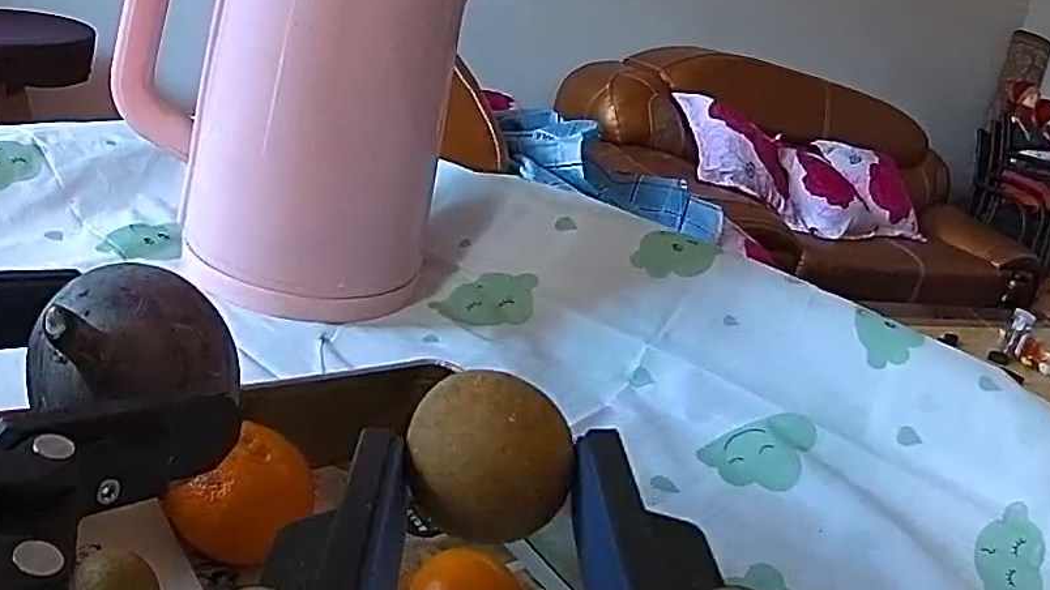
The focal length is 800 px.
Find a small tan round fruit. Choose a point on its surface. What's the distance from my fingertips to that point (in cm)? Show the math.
Where the fingertips would meet: pixel (489, 467), depth ≈ 12.9 cm
Small tan round fruit: pixel (490, 445), depth ≈ 11.3 cm
Forward = object depth − fingertip depth = 11.3 − 12.9 = -1.6 cm
Right of the fingertips ≈ 0.0 cm
Down from the fingertips ≈ -0.8 cm
Straight-line distance = √(forward² + right² + down²) = √((-1.6)² + 0.0² + (-0.8)²) = 1.8 cm
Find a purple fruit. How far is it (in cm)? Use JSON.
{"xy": [128, 334], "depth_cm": 14.8}
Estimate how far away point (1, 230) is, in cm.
39.9
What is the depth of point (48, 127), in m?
0.495
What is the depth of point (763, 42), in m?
3.116
